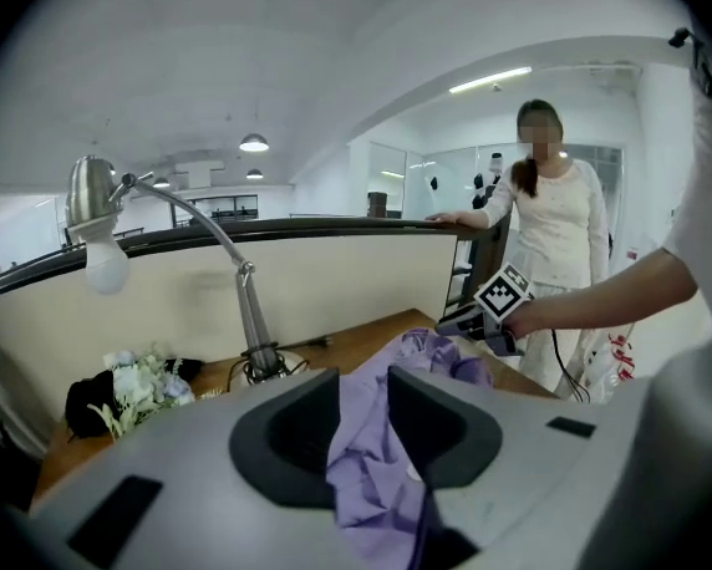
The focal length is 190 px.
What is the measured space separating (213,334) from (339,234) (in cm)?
35.0

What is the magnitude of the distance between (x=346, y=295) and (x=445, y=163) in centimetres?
392.0

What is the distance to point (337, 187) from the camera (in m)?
3.26

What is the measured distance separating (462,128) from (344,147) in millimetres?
2135

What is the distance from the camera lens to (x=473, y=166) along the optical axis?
2.56m

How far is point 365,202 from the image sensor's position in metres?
3.09

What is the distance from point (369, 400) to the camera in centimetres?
28.3

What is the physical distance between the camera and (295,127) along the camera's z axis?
3.16 metres

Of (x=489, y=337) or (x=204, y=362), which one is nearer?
(x=489, y=337)

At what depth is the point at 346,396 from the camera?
28.7 centimetres

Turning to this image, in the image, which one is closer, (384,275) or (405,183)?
(384,275)

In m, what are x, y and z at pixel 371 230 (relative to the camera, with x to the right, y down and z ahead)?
(0.039, -0.135, 0.455)

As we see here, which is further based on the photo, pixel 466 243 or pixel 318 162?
pixel 318 162

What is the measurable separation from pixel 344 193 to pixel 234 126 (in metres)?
2.86

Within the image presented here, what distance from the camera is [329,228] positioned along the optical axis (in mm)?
414

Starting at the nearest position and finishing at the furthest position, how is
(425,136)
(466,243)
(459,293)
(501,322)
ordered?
(501,322) → (466,243) → (459,293) → (425,136)

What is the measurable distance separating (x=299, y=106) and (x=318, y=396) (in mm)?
4154

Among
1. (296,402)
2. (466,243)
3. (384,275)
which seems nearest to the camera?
(296,402)

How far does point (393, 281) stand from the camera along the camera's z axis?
1.767ft

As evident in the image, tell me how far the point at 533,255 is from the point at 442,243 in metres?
0.42

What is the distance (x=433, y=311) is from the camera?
0.69 metres

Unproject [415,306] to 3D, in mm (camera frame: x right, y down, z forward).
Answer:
(202, 75, 623)

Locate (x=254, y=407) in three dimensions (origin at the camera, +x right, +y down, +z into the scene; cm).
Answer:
(-4.1, 5.0, 6.3)
